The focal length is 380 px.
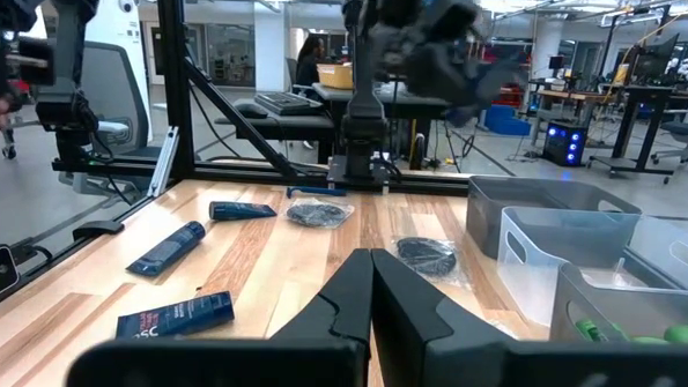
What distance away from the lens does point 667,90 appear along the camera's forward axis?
3667mm

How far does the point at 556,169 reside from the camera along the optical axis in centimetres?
389.6

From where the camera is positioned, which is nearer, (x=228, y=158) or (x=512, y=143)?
(x=228, y=158)

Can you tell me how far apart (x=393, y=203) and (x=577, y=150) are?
13.411ft

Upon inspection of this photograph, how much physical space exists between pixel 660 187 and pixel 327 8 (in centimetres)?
387.9

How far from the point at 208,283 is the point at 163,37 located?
19.85 inches

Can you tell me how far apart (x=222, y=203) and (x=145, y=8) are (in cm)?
400.4

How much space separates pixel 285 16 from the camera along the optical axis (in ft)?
13.841

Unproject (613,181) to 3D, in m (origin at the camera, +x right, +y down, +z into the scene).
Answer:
(2.689, -0.115, 3.773)

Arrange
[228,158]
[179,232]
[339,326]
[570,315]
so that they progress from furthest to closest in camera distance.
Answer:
[228,158]
[179,232]
[570,315]
[339,326]

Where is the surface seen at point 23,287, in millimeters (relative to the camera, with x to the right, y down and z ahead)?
(-347, 101, 390)

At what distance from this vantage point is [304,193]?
2.418ft

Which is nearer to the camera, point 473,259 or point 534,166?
point 473,259

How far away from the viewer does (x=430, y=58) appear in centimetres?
42.1

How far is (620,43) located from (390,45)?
5241 mm

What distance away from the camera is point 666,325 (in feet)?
1.175

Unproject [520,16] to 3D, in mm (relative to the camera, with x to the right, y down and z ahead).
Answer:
(2107, -2111, 4518)

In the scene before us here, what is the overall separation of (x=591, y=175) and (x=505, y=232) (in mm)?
4148

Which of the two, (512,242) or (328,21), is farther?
(328,21)

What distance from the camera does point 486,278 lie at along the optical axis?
0.468 meters

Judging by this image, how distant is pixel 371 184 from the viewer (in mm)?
757

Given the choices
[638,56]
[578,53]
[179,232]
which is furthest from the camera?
[578,53]

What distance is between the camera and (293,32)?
4276 millimetres
